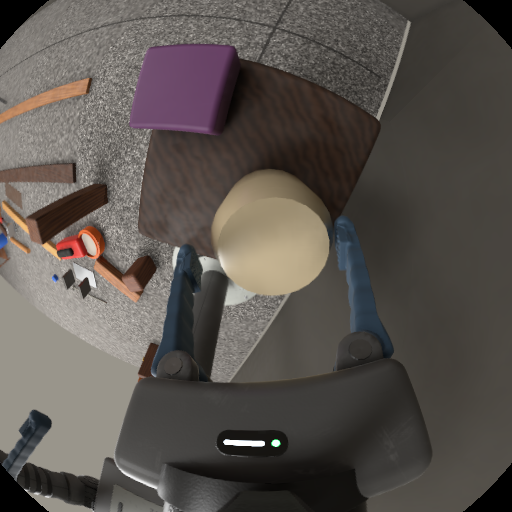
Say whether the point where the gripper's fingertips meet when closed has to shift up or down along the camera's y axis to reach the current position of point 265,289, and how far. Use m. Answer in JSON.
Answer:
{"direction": "down", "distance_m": 0.040}

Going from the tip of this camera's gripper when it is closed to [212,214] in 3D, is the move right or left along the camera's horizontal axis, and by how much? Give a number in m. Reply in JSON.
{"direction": "left", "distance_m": 0.061}

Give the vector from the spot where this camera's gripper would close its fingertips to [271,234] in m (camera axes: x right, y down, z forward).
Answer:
(0.004, -0.006, -0.029)

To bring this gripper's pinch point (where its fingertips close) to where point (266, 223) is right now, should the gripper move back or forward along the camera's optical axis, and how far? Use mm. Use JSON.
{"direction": "back", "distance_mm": 34}

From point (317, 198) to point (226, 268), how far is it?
0.094 meters

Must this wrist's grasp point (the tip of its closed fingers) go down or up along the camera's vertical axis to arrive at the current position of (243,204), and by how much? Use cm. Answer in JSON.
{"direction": "up", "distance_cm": 2.6}

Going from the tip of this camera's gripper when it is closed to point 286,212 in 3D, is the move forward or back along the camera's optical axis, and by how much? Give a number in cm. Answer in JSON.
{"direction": "back", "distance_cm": 3.9}

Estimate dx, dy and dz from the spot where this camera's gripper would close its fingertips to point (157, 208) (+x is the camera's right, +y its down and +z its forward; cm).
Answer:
(-13.5, -5.1, 5.3)

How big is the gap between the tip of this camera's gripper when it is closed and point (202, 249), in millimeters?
115

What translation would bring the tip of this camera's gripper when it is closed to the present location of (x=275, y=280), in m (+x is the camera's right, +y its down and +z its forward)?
(0.009, 0.032, -0.007)

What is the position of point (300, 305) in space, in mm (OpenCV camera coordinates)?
(239, 266, 1026)

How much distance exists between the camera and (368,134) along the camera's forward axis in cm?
17.3

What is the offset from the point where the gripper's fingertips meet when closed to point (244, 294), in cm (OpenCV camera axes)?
(-7.7, 24.1, 99.6)

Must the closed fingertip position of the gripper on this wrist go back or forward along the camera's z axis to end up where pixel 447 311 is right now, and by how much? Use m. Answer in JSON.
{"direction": "forward", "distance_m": 0.095}

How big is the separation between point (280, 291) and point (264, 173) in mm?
110

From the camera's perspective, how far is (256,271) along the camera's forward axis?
16.5 centimetres

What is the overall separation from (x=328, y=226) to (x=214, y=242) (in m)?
0.094

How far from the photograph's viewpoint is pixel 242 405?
0.046m

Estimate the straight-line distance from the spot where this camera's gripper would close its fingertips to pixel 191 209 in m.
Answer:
0.112

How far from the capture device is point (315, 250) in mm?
153
